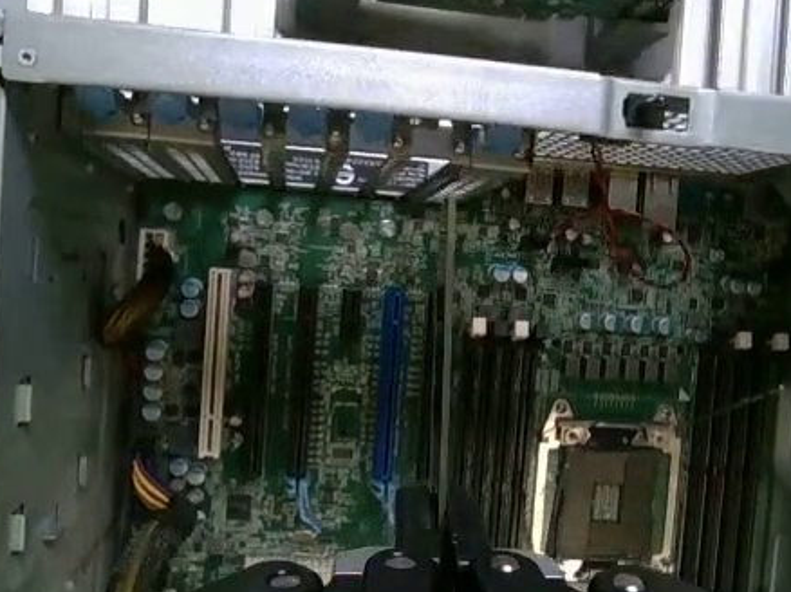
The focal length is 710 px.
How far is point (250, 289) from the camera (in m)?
0.33
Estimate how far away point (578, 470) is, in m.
0.35
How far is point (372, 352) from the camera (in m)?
0.34
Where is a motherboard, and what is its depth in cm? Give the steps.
Location: (349, 351)
Opposite edges: (137, 386), (696, 368)
Size in pixels = √((696 − 137)² + (386 − 368)²) = 559 px
Real size ≈ 27.5 cm
Depth = focal length × real size / size in pixels = 710 × 27.5 / 559 = 34.9 cm
